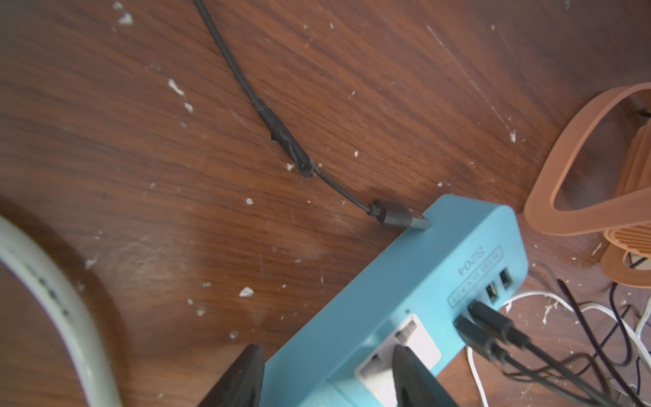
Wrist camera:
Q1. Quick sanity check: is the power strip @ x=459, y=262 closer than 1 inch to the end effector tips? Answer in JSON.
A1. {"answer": false}

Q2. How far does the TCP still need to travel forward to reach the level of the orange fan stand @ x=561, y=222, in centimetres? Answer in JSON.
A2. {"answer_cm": 5.4}

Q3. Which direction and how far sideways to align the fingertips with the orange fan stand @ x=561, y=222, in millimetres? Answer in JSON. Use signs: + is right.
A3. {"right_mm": 139}

